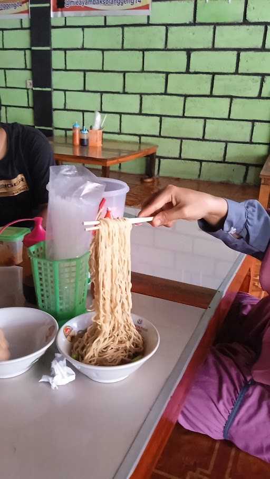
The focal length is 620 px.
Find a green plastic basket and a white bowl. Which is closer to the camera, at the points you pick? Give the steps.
Green plastic basket: at (59, 283), depth ≈ 121.7 cm
White bowl: at (107, 370), depth ≈ 107.3 cm
Depths: 107.3 < 121.7
Closer: white bowl
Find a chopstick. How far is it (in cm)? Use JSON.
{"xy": [131, 219], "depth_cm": 117.3}
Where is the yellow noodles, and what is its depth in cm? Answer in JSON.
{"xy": [110, 299], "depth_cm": 116.9}
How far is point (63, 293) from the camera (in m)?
1.234
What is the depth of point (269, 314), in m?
1.596
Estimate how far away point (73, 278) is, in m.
1.222
